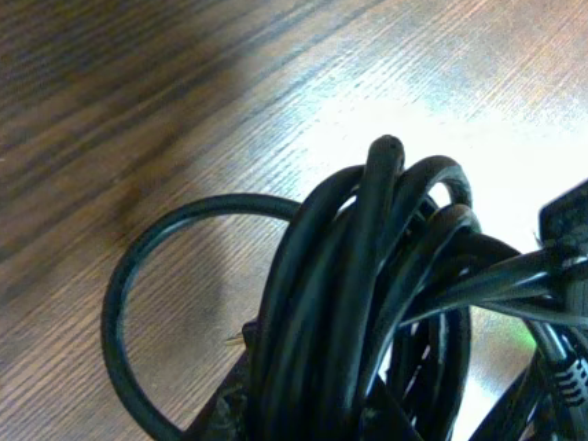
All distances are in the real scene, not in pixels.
The distance of the point at (194, 39) from the point at (322, 231) is about 9.3 cm.
Looking through the camera, the point at (204, 346) is about 15.9 cm away.
The camera sees the point at (194, 39) at a depth of 14.3 cm.
